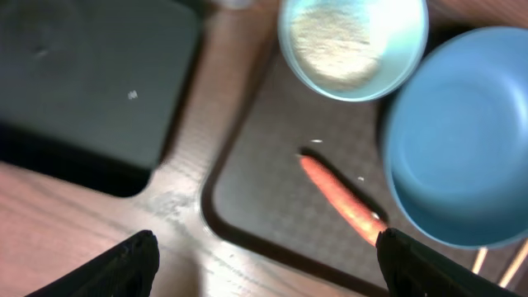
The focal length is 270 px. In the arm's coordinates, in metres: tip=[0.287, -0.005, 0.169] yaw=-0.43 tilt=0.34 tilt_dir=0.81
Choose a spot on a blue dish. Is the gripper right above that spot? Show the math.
Blue dish: pixel (455, 143)
Where the gripper would land: (245, 159)
Offset right in the image ≈ 0.226 m
Offset up in the image ≈ 0.015 m
Image right, in the arm's axes = (cos(yaw), sin(yaw)) = (cos(-0.43), sin(-0.43)) = (0.909, -0.417)
Image up, in the arm's axes = (-sin(yaw), cos(yaw)) = (0.417, 0.909)
Move = offset right · image right + offset up · image up = 0.226 · (0.909, -0.417) + 0.015 · (0.417, 0.909) = (0.212, -0.081) m
New position = tip + move = (0.287, -0.005) + (0.212, -0.081) = (0.499, -0.086) m
Distance to move = √(0.212² + (-0.081)²) = 0.227 m
Lined up (within 0.02 m)? 0.227 ≥ 0.02, so no
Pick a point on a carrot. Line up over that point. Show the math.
Carrot: pixel (355, 211)
Where the gripper would land: (245, 159)
Offset right in the image ≈ 0.107 m
Offset up in the image ≈ -0.049 m
Image right, in the arm's axes = (cos(yaw), sin(yaw)) = (cos(-0.43), sin(-0.43)) = (0.909, -0.417)
Image up, in the arm's axes = (-sin(yaw), cos(yaw)) = (0.417, 0.909)
Move = offset right · image right + offset up · image up = 0.107 · (0.909, -0.417) + (-0.049) · (0.417, 0.909) = (0.077, -0.089) m
New position = tip + move = (0.287, -0.005) + (0.077, -0.089) = (0.364, -0.094) m
Distance to move = √(0.077² + (-0.089)²) = 0.118 m
Lined up before the move (within 0.02 m)? 0.118 ≥ 0.02, so no
